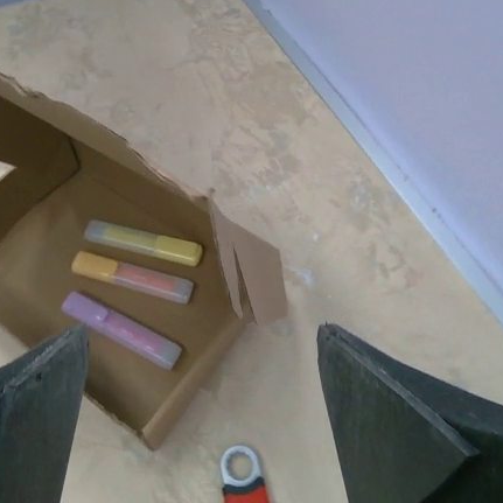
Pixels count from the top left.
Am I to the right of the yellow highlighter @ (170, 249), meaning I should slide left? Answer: Yes
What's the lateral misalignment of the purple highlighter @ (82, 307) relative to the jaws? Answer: I'd say 11.5 centimetres left.
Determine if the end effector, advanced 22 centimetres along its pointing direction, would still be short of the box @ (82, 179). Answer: Yes
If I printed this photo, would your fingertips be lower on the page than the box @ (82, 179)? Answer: Yes.
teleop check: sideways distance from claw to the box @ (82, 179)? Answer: Estimate: 13.7 centimetres left.
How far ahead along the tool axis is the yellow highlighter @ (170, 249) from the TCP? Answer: That'd be 24.5 centimetres.
